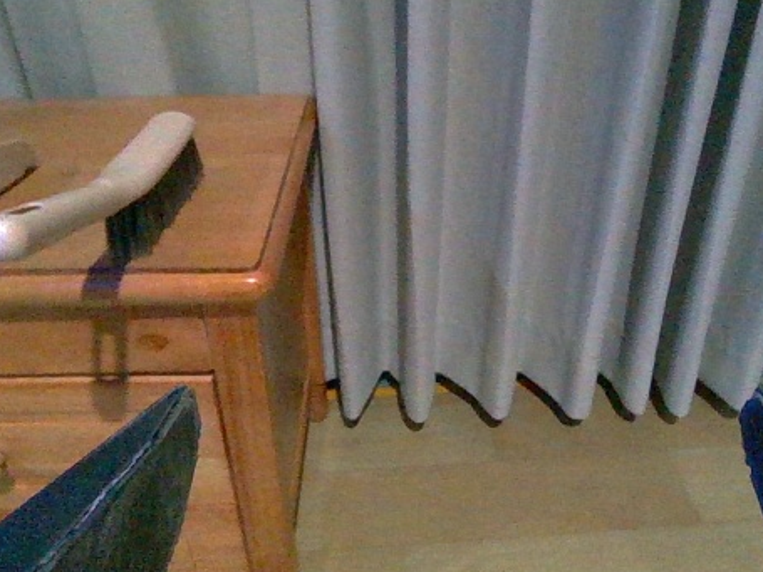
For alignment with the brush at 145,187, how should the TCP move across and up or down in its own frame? left: 0.193 m, then down: 0.115 m
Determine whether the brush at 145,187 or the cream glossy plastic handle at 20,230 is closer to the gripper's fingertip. the cream glossy plastic handle
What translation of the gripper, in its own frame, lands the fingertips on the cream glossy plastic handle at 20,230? left: 0.211 m, then down: 0.088 m, then forward: 0.230 m
